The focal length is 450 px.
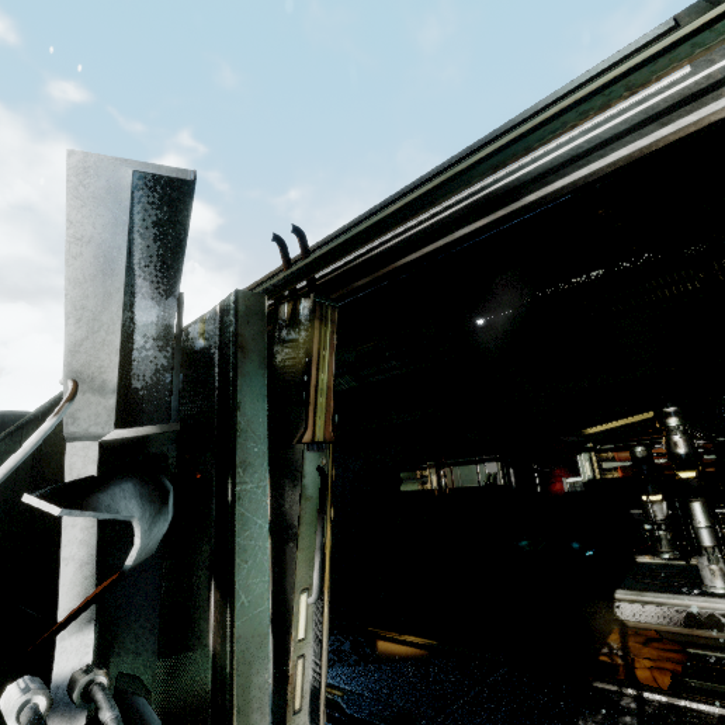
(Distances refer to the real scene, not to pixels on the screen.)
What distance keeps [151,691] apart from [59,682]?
1.97ft

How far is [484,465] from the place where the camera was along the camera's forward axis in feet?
33.6

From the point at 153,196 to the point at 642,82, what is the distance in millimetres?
1319

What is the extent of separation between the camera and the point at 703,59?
6.43 ft

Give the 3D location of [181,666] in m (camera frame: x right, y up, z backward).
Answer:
(-0.74, -1.25, -2.01)

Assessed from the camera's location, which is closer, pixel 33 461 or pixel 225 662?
pixel 225 662

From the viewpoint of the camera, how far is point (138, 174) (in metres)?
1.20

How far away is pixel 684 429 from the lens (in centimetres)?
631

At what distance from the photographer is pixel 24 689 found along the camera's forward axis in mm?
1401

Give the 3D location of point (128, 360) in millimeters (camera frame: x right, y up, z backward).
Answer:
(-902, 19, -1804)

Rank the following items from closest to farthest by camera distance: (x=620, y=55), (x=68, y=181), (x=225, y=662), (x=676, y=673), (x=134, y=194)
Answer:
(x=68, y=181) → (x=134, y=194) → (x=225, y=662) → (x=620, y=55) → (x=676, y=673)

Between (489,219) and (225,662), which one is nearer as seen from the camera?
(225,662)

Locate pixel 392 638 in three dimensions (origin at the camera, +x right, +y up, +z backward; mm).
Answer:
(470, -3994, -6871)

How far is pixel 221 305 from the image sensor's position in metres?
2.11

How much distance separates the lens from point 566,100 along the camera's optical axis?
1.06 metres

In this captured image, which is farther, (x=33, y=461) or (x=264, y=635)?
(x=33, y=461)

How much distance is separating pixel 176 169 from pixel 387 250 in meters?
2.55

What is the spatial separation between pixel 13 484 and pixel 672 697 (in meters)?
6.51

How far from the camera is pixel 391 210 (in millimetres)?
1481

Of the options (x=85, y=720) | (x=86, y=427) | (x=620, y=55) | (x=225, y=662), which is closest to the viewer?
(x=86, y=427)

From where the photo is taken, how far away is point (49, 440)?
12.0 feet

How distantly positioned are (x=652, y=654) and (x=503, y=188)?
17.9 ft

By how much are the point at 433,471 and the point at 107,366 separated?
1052cm
